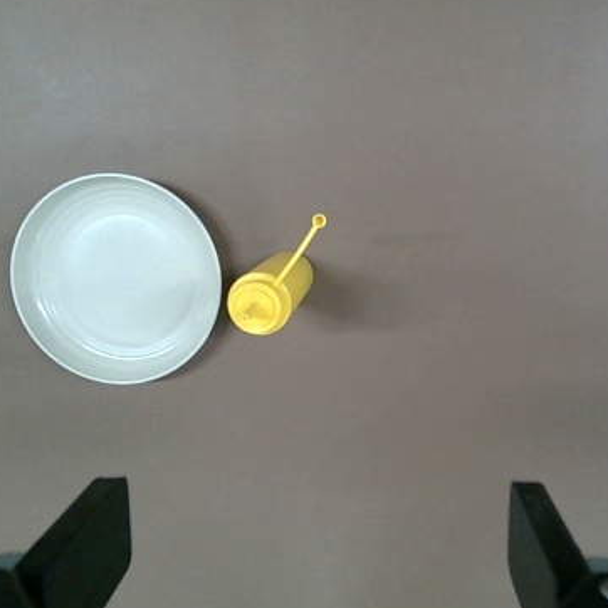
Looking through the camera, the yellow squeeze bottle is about 18.4 inches away.
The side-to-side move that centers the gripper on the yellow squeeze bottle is 2.3 inches left.
